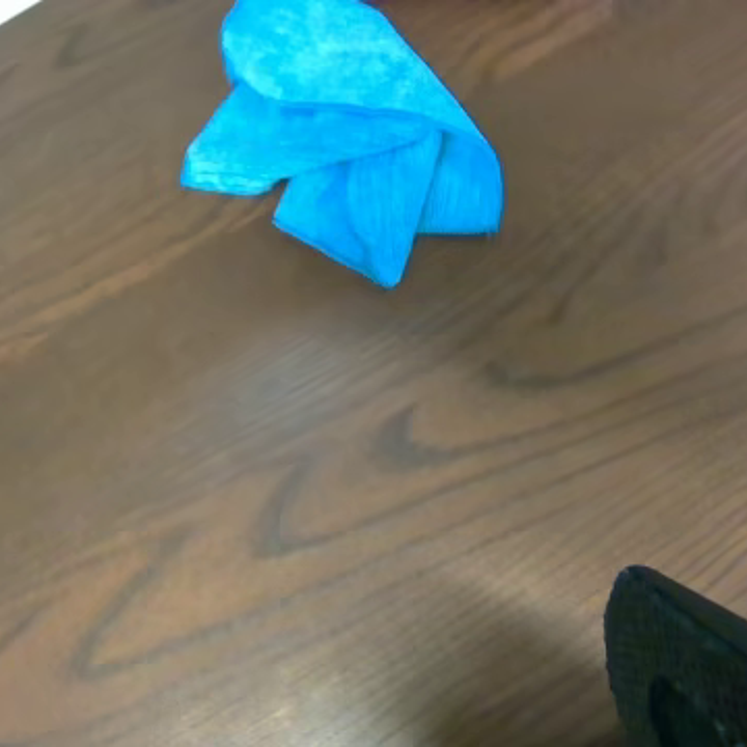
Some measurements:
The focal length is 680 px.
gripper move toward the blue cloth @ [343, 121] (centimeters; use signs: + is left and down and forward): [-4.5, -3.4, 43.0]
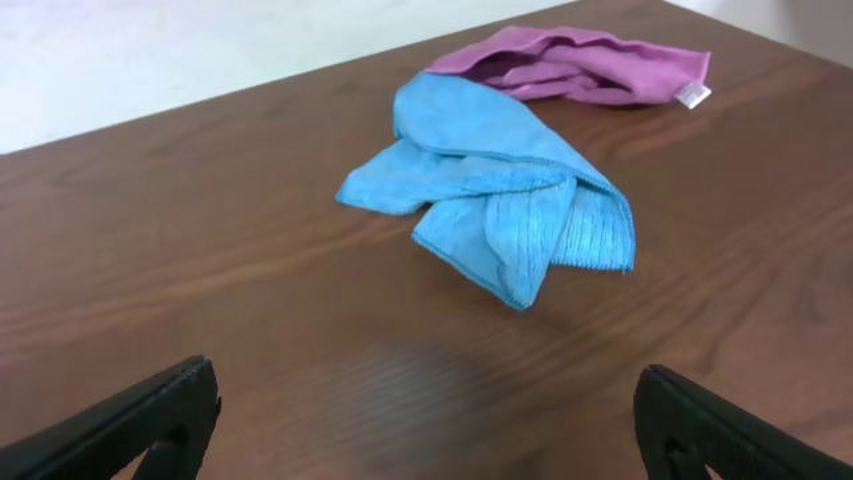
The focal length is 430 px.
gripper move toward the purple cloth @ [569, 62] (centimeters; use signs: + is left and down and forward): [-13.9, -5.3, 37.6]
